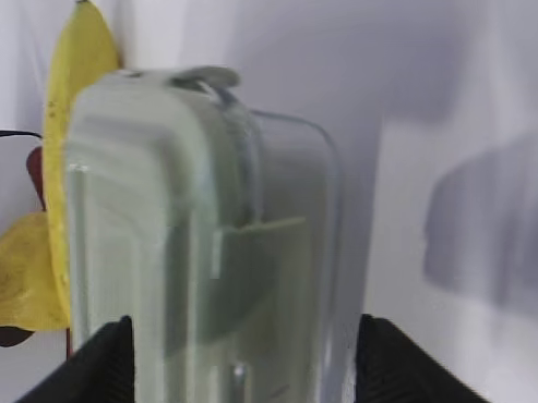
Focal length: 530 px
The banana @ x=85, y=55 sits 19.3 cm from the gripper's fingertips.
